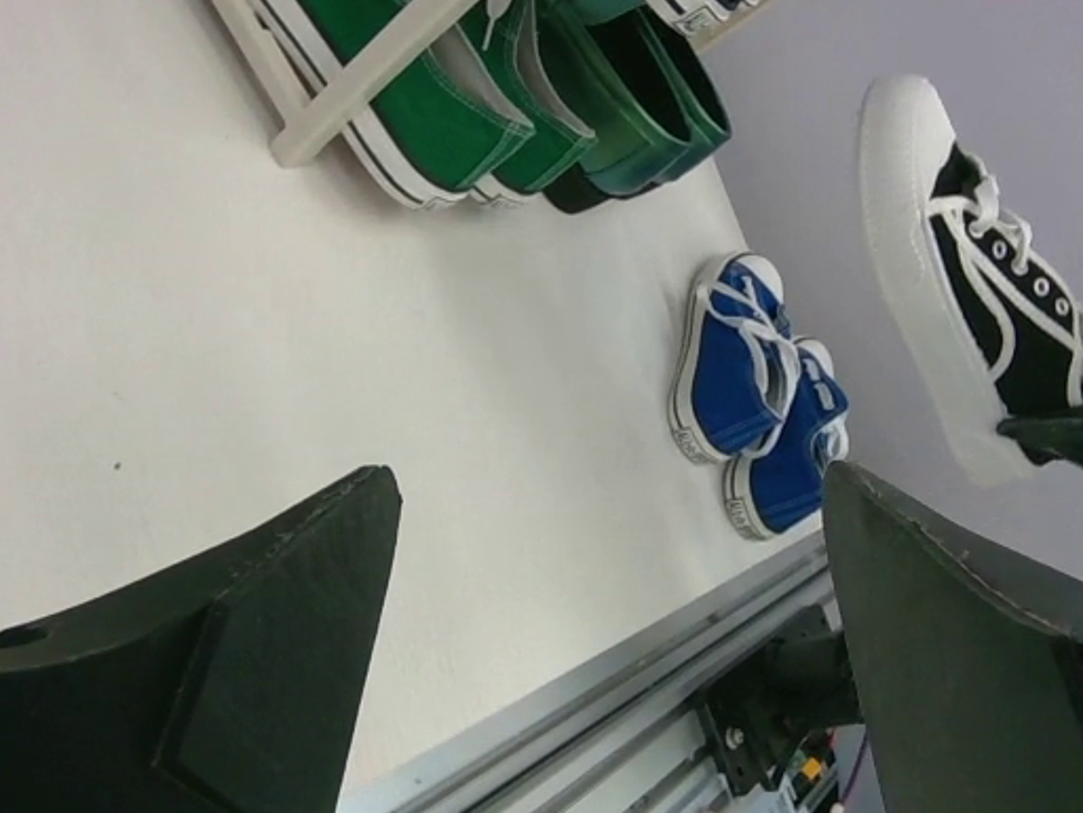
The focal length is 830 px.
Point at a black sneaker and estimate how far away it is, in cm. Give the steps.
Pixel: (986, 315)
Endpoints: (882, 81), (1032, 415)
Size in pixels = sqrt((1032 - 882)^2 + (415 - 81)^2) = 366 px
Physical size: about 19.2 cm
Depth = focal length * physical size / size in pixels = 830 * 19.2 / 366 = 43.5 cm
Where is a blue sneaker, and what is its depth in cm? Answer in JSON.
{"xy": [771, 493], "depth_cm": 62.3}
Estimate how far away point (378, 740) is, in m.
0.36
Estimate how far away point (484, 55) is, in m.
0.46
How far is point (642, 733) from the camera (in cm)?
48.4
